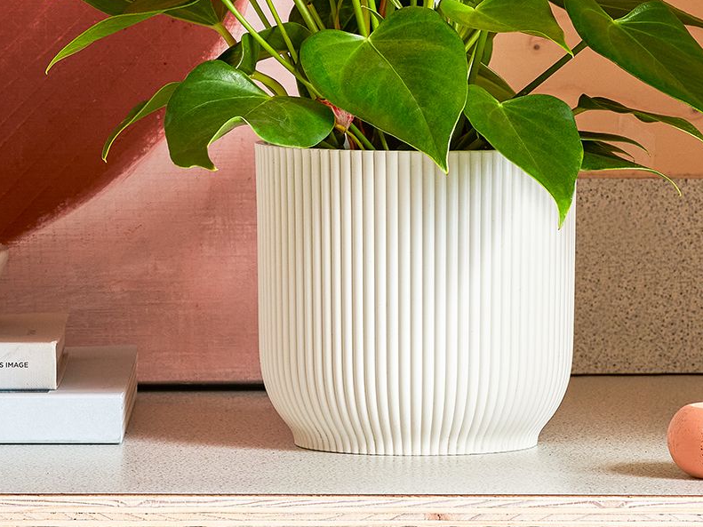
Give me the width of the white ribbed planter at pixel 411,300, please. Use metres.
0.203 m
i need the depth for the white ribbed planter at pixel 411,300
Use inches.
48.8 in
